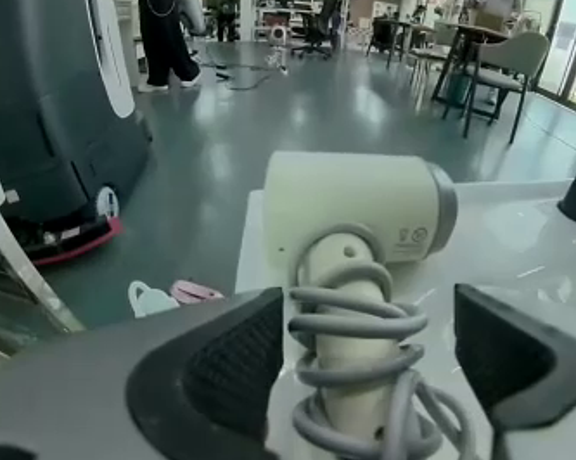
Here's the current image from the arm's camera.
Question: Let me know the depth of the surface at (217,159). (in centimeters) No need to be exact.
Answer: 121 cm.

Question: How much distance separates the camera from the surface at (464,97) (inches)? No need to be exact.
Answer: 70 in.

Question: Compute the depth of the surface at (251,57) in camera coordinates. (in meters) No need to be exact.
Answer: 3.20 m.

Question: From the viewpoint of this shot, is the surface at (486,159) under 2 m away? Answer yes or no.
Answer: Yes.

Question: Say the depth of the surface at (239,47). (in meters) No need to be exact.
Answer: 3.86 m.

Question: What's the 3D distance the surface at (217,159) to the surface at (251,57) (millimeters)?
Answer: 2837 mm.

